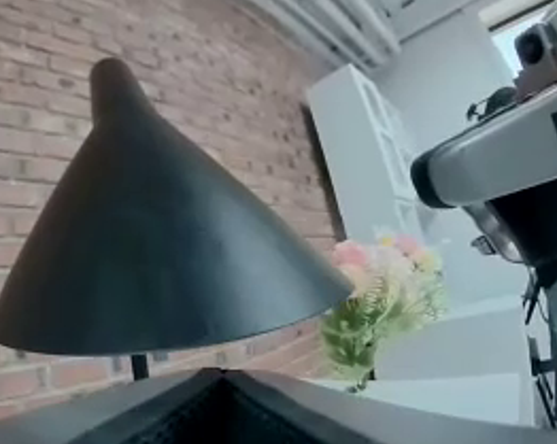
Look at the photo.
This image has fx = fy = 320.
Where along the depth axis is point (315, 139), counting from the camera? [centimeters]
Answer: ~187.0 centimeters
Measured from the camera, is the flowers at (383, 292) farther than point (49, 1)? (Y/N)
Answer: N
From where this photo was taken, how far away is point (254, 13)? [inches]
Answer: ~69.4 inches
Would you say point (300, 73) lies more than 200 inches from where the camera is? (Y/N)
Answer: N
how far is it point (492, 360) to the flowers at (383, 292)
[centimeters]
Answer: ~127.4 centimeters
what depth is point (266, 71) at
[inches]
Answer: ~67.2 inches
